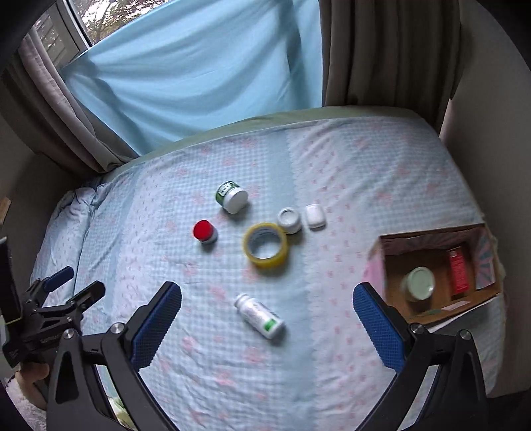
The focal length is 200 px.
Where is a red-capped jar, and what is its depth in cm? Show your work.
Position in the image: (205, 231)
Endpoints: (195, 223), (214, 241)
Apparent size = √((214 − 195)² + (241 − 223)²) = 26 px
Physical size ≈ 6.8 cm
Distance from the camera = focal length × physical size ÷ apparent size = 200 × 6.8 ÷ 26 = 52.3 cm
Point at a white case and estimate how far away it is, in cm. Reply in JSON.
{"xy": [314, 215], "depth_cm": 46.5}
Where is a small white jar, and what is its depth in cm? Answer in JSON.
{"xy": [289, 219], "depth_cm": 44.4}
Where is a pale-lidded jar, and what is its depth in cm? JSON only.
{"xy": [418, 283], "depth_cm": 31.3}
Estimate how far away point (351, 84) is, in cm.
58.3
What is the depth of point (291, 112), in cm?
67.5
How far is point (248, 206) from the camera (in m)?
0.53
